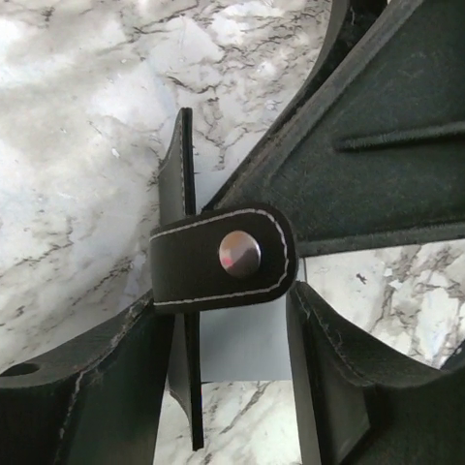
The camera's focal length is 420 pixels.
<question>How far off is the shiny round snap @ <238, 251> from the hand's fingertips? No need to be exact.</question>
<answer>The shiny round snap @ <238, 251> sits 0.07 m from the gripper's fingertips.</answer>
